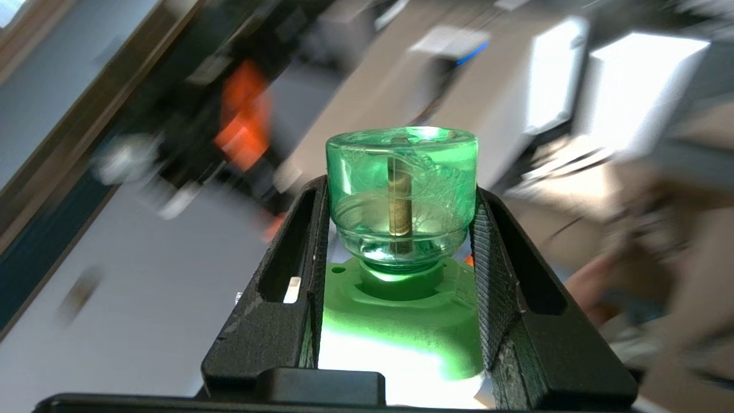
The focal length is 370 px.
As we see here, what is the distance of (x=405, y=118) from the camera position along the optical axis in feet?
1.154

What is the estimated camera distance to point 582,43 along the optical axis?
338 mm

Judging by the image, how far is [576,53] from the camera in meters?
0.345

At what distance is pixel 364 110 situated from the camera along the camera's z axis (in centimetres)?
34.1
